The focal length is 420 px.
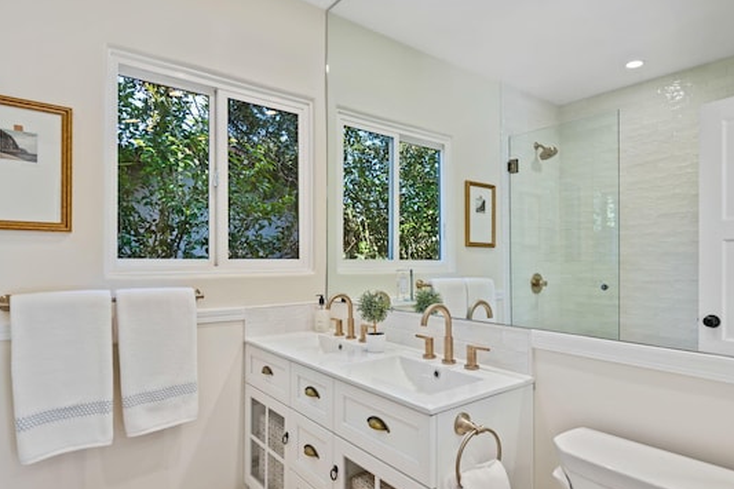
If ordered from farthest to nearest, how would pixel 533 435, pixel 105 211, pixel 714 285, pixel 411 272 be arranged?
pixel 411 272
pixel 105 211
pixel 533 435
pixel 714 285

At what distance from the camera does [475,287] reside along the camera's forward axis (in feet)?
5.65

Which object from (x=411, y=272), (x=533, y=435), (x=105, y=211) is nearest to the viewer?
(x=533, y=435)

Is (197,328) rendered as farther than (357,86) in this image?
No

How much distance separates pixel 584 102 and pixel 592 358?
0.83 meters

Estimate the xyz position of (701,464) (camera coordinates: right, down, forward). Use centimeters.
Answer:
(81, 54, 100)

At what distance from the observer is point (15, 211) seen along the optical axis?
1.54 meters

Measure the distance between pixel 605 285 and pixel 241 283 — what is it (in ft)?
5.04

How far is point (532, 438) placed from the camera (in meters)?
1.40

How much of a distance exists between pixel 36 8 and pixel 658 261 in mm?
2283

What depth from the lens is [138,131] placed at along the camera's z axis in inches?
74.1

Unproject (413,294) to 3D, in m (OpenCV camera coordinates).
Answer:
(0.22, 0.23, 1.97)

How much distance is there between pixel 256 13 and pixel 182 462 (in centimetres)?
214

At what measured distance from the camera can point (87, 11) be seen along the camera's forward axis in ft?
5.62

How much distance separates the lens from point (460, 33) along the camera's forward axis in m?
1.90

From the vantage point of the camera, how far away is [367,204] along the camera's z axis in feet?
7.56

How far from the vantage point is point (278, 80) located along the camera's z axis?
221 cm

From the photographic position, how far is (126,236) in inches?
71.8

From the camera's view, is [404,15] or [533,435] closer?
[533,435]

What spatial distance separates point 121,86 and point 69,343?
109 cm

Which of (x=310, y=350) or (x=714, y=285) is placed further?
(x=310, y=350)

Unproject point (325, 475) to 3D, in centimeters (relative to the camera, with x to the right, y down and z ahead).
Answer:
(-14, 81, 146)

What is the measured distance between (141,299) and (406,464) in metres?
1.20
